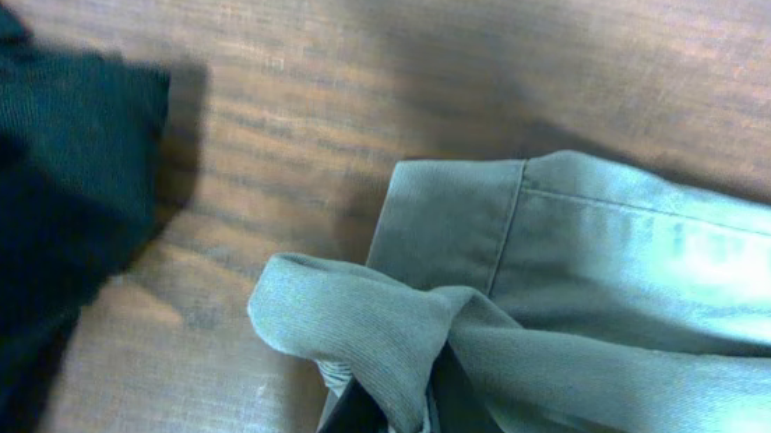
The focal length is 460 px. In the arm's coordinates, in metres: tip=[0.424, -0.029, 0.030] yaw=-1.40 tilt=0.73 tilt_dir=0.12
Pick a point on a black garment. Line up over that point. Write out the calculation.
Black garment: at (57, 115)
Where the gripper would land: (390, 351)
Gap right in the picture ≈ -0.082 m
Gap up in the picture ≈ 0.056 m
Picture right, in the arm's axes = (cos(yaw), sin(yaw)) = (cos(-1.40), sin(-1.40)) = (0.170, -0.985)
Picture up, in the arm's axes = (-sin(yaw), cos(yaw)) = (0.985, 0.170)
Move = gap right × picture right + gap up × picture up = -0.082 × (0.170, -0.985) + 0.056 × (0.985, 0.170) = (0.041, 0.090) m
Target = tip + move = (0.424, -0.029) + (0.041, 0.090) = (0.465, 0.061) m
Length of the move = √(0.041² + 0.090²) = 0.099 m
Lined up before the move (within 0.02 m)? 0.099 ≥ 0.02, so no
